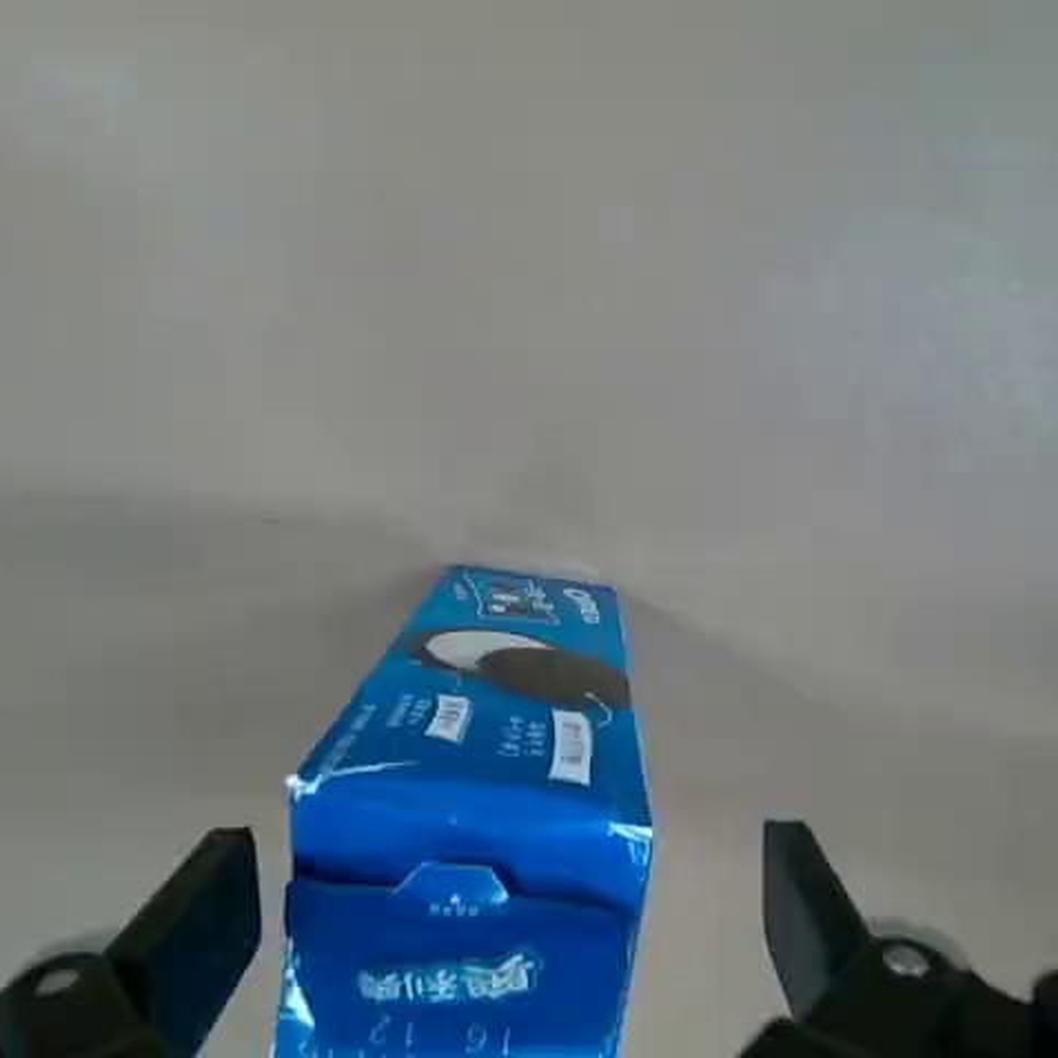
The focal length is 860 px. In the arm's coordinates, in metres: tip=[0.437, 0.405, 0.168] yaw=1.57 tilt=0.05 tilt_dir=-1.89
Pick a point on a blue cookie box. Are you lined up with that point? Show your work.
Blue cookie box: pixel (484, 770)
Spot straight below the gripper: (519, 830)
Gap right in the image ≈ -0.005 m
Gap up in the image ≈ 0.013 m
Image right, in the arm's axes = (cos(yaw), sin(yaw)) = (cos(1.57), sin(1.57)) = (0.001, 1.000)
Image up, in the arm's axes = (-sin(yaw), cos(yaw)) = (-1.000, 0.001)
Move = gap right × image right + gap up × image up = -0.005 × (0.001, 1.000) + 0.013 × (-1.000, 0.001) = (-0.013, -0.005) m
New position = tip + move = (0.437, 0.405) + (-0.013, -0.005) = (0.424, 0.400) m
Distance to move = √((-0.013)² + (-0.005)²) = 0.014 m
Lined up (within 0.02 m)? 0.014 < 0.02, so yes
